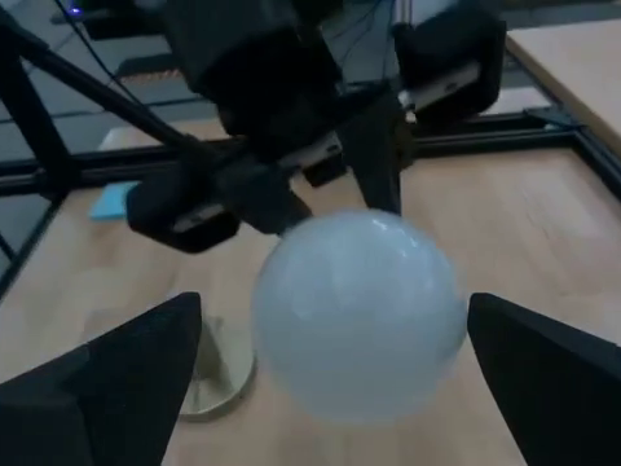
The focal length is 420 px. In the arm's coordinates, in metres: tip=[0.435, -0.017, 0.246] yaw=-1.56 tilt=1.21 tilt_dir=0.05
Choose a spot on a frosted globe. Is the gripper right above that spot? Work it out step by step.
Frosted globe: pixel (356, 315)
Going straight down, the gripper lands at: (335, 306)
Gap right in the image ≈ 0.005 m
Gap up in the image ≈ -0.008 m
Image right, in the arm's axes = (cos(yaw), sin(yaw)) = (cos(-1.56), sin(-1.56)) = (0.011, -1.000)
Image up, in the arm's axes = (-sin(yaw), cos(yaw)) = (1.000, 0.011)
Move = gap right × image right + gap up × image up = 0.005 × (0.011, -1.000) + (-0.008) × (1.000, 0.011) = (-0.008, -0.005) m
Target = tip + move = (0.435, -0.017) + (-0.008, -0.005) = (0.427, -0.022) m
Length of the move = √((-0.008)² + (-0.005)²) = 0.009 m
Lined up (within 0.02 m)? 0.009 < 0.02, so yes
